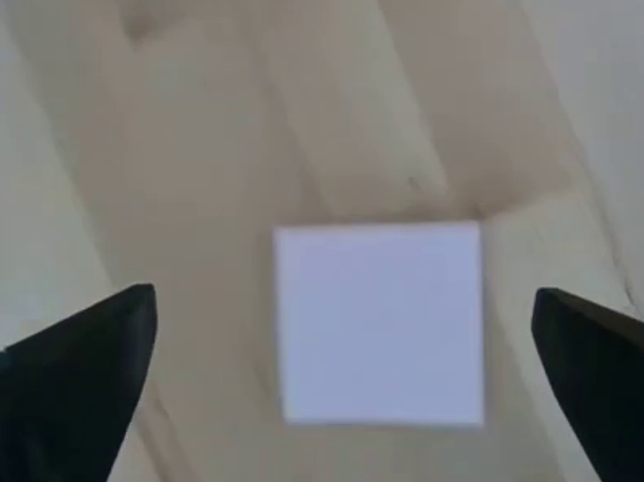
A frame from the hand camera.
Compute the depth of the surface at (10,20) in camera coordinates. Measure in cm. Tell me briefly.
Maybe 20.5 cm.
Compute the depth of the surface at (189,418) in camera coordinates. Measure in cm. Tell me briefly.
Maybe 21.8 cm.
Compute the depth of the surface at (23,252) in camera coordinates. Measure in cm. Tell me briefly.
Maybe 21.7 cm.
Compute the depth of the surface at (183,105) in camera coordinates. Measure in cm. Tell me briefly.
Maybe 20.2 cm.
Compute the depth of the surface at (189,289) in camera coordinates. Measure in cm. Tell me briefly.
Maybe 21.1 cm.
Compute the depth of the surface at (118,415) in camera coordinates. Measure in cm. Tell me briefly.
Maybe 8.8 cm.
